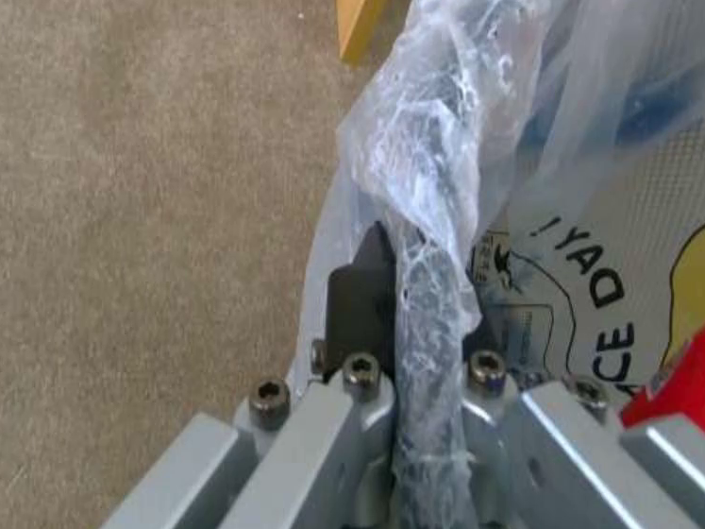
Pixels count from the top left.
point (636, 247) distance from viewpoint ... 22 cm.
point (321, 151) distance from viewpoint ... 54 cm.
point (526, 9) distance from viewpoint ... 12 cm.
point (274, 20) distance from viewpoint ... 57 cm.
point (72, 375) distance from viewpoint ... 38 cm.
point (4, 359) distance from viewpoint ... 37 cm.
